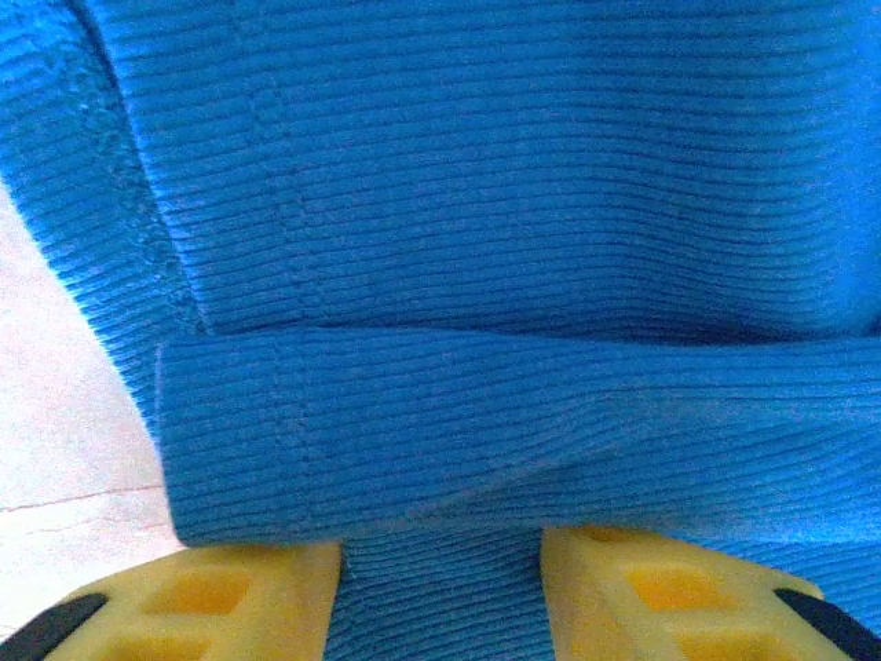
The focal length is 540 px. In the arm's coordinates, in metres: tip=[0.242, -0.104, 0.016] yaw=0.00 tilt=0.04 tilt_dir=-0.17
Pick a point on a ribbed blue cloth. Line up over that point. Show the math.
Ribbed blue cloth: at (442, 278)
Going straight down, the gripper lands at: (437, 536)
Offset right in the image: about 0.001 m
Offset up in the image: about 0.047 m
Image right, in the arm's axes = (cos(yaw), sin(yaw)) = (cos(0.00), sin(0.00)) = (1.000, 0.000)
Image up, in the arm's axes = (-sin(yaw), cos(yaw)) = (0.000, 1.000)
Move = offset right * image right + offset up * image up = 0.001 * (1.000, 0.000) + 0.047 * (0.000, 1.000) = (0.001, 0.047) m
New position = tip + move = (0.242, -0.104) + (0.001, 0.047) = (0.243, -0.057) m
Length of the move = sqrt(0.001^2 + 0.047^2) = 0.047 m
Already lined up (within 0.02 m)? 0.047 >= 0.02, so no
